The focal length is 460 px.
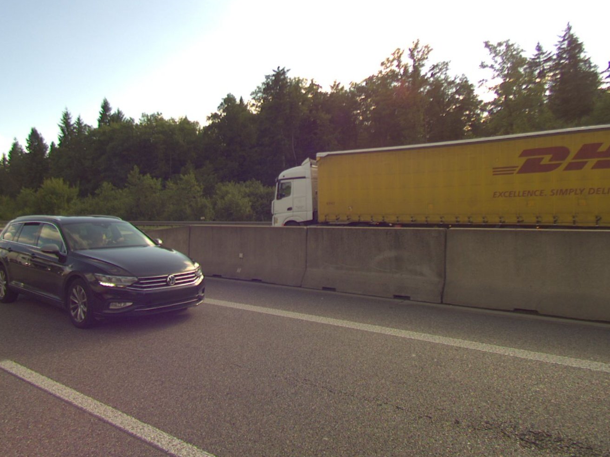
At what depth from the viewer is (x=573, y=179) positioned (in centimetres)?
1613

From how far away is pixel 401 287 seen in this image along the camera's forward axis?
8045 millimetres

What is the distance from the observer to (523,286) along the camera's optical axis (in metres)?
7.16

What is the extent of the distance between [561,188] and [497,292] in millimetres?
10862

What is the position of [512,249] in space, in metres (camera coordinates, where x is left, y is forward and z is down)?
(-3.02, 7.23, 0.28)

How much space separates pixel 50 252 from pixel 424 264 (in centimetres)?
583

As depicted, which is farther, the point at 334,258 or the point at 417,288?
the point at 334,258

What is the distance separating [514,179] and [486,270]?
10.9 meters

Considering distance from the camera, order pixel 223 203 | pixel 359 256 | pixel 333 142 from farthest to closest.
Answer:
1. pixel 333 142
2. pixel 223 203
3. pixel 359 256

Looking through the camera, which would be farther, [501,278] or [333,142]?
[333,142]

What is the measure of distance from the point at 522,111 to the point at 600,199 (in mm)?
49000

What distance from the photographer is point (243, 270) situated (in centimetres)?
1013

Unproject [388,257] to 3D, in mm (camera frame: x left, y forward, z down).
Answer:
(-1416, 8296, 474)

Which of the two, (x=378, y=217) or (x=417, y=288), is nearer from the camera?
(x=417, y=288)

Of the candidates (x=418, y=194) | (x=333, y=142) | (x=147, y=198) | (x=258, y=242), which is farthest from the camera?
(x=333, y=142)

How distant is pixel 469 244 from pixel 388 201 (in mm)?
12170

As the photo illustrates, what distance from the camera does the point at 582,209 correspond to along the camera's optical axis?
16.1m

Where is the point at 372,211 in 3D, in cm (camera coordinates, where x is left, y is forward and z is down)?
(-280, 1999, -71)

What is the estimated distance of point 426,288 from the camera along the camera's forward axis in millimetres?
7838

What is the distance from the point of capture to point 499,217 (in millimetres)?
17356

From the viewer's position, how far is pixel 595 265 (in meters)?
6.71

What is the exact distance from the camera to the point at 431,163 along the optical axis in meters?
18.6

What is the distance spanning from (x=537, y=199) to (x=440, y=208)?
322 cm
